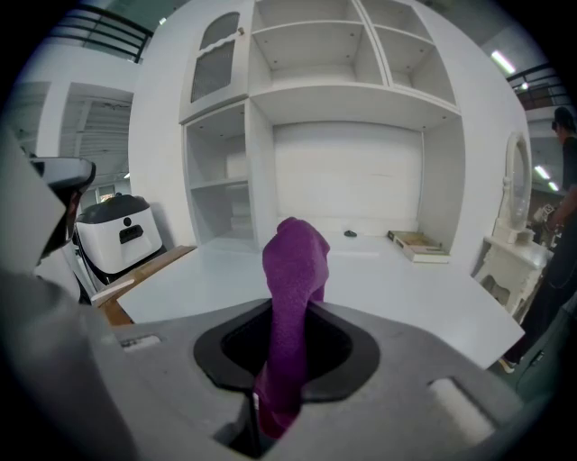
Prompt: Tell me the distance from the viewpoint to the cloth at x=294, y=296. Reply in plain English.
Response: Seen from the camera, the cloth at x=294, y=296 lies at a depth of 9.2 centimetres.

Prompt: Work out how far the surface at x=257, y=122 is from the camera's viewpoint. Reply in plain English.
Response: The distance between the lens and the surface at x=257, y=122 is 35.8 centimetres.

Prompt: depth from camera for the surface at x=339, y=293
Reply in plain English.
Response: The surface at x=339, y=293 lies at roughly 27.2 centimetres from the camera.

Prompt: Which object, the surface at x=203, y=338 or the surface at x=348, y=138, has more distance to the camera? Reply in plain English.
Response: Out of the surface at x=203, y=338 and the surface at x=348, y=138, the one further from the camera is the surface at x=348, y=138.

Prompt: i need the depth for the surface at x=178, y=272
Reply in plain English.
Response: The camera's distance to the surface at x=178, y=272 comes out to 34.2 centimetres.

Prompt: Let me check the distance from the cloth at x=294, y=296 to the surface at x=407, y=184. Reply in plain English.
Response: The distance of the cloth at x=294, y=296 from the surface at x=407, y=184 is about 70.6 centimetres.

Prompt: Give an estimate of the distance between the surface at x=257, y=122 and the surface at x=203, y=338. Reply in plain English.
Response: A string stretched from the surface at x=257, y=122 to the surface at x=203, y=338 would measure 51.0 centimetres.

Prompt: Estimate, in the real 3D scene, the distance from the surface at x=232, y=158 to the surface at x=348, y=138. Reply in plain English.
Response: The Euclidean distance from the surface at x=232, y=158 to the surface at x=348, y=138 measures 54.3 centimetres.

